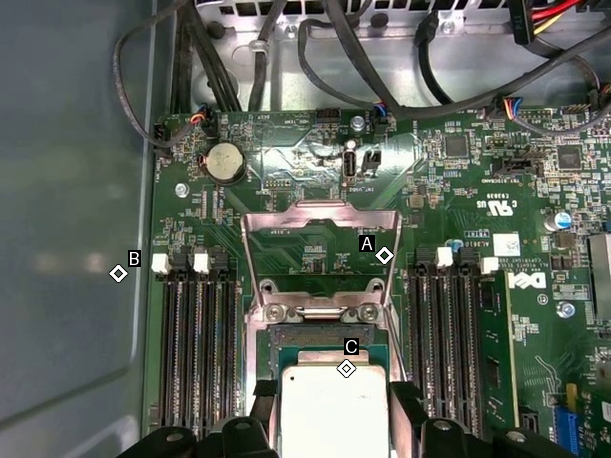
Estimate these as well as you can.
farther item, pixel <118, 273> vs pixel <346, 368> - Pixel <118, 273>.
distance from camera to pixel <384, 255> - 0.193 m.
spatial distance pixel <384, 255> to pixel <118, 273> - 0.128 m.
